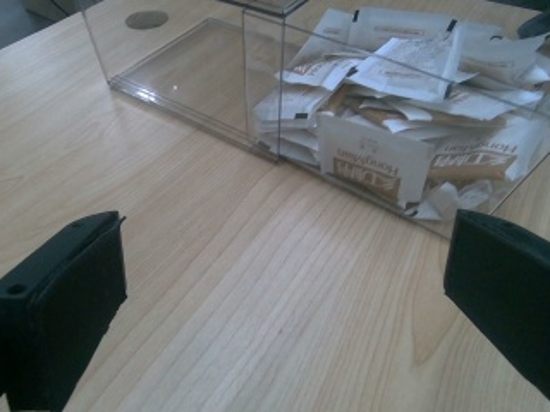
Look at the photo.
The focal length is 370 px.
Order the spot at [311, 134] and the spot at [174, 98] by distance to the camera: which is closest? Return JSON.
Answer: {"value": "spot at [311, 134]"}
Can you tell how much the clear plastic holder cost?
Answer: No, I can't tell its price from a photo.
depth of the spot at [268, 376]
(Unit: m) Return JSON.
Answer: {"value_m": 0.183}
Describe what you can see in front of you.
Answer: I see a light wood-grain tabletop with a clear plastic holder on it. One section of the holder is filled with white and brown paper packets, while the section to its left looks empty. My two dark gripper fingers are visible at the left and right edges.
Along the viewing direction, how far away is the spot at [256, 55], in m? Return JSON.
Answer: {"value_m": 0.216}
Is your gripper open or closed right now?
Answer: My gripper is open, with its two fingers spread wide apart.
